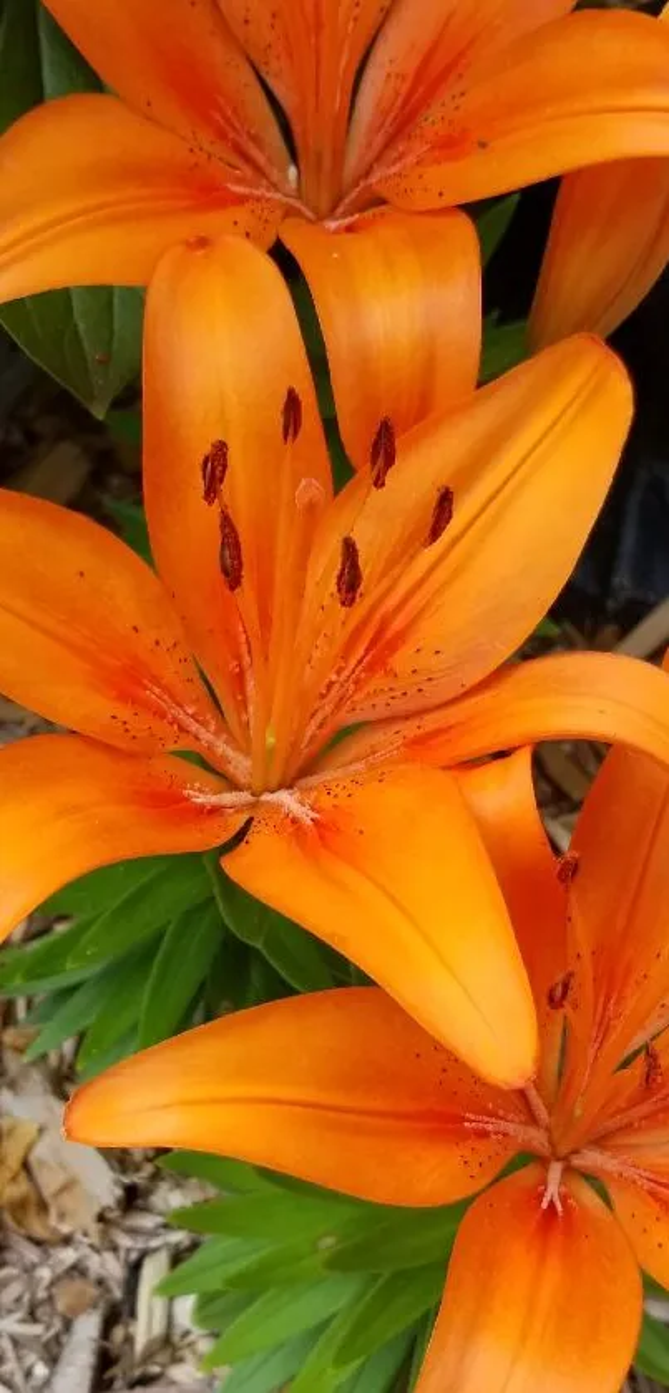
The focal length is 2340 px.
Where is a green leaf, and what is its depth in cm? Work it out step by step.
Location: (266, 1217)
Edges: (170, 1217), (349, 1216)
Size in the image = sqrt((349 - 170)^2 + (1217 - 1216)^2) = 179 px
True size ≈ 3.2 cm
Depth = focal length * true size / size in the image = 2340 * 3.2 / 179 = 41.8 cm
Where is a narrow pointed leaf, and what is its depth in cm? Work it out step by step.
Location: (178, 972)
Edges: (143, 1048), (211, 900)
Size in the image = sqrt((211 - 143)^2 + (1048 - 900)^2) = 163 px
True size ≈ 3.0 cm
Depth = focal length * true size / size in the image = 2340 * 3.0 / 163 = 43.1 cm
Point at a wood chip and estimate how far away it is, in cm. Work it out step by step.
Location: (151, 1305)
Edges: (141, 1362), (156, 1249)
Size in the image = sqrt((156 - 141)^2 + (1362 - 1249)^2) = 114 px
True size ≈ 2.5 cm
Depth = focal length * true size / size in the image = 2340 * 2.5 / 114 = 51.3 cm
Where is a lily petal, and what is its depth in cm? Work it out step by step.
Location: (251, 440)
Edges: (221, 241), (238, 726)
Size in the image = sqrt((238 - 221)^2 + (726 - 241)^2) = 485 px
True size ≈ 8.1 cm
Depth = focal length * true size / size in the image = 2340 * 8.1 / 485 = 39.1 cm
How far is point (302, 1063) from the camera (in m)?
0.359
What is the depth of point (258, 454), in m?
0.392
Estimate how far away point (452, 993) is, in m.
0.336
